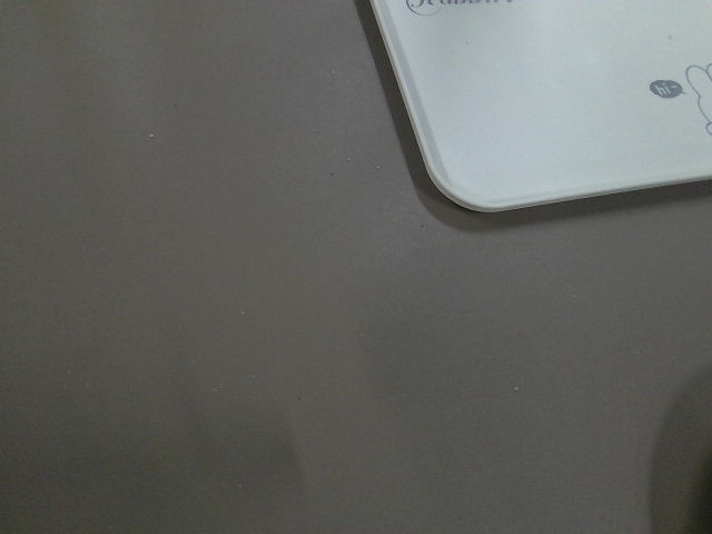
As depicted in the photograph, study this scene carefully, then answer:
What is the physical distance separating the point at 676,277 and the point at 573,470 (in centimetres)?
13.8

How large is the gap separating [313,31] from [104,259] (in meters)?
0.195

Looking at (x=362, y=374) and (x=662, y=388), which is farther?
(x=662, y=388)

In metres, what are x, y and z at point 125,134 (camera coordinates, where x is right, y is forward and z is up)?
(-0.127, 0.284, 0.075)

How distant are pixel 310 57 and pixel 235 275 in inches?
6.09

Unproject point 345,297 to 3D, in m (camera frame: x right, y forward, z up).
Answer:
(-0.006, 0.269, -0.014)

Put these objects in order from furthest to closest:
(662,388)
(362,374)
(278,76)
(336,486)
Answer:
(278,76) > (662,388) > (362,374) > (336,486)

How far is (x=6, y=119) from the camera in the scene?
275mm

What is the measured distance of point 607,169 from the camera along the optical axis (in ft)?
1.082

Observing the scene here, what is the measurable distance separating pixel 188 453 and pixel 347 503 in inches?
2.92

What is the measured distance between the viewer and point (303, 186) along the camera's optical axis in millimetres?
290

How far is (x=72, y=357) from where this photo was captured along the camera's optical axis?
236mm

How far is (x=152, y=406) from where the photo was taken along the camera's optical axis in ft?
0.765

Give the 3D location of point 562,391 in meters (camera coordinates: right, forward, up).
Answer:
(0.107, 0.269, -0.063)

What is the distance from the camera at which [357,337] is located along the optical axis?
26.2 cm

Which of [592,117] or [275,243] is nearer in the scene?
[275,243]

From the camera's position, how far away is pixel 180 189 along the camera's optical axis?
0.907 feet

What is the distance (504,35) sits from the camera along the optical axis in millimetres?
363

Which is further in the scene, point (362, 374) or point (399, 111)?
point (399, 111)

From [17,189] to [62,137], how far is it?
0.037m

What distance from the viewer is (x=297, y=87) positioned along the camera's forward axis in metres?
0.316

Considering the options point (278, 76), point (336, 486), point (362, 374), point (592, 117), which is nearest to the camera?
point (336, 486)

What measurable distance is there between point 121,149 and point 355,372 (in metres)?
0.173
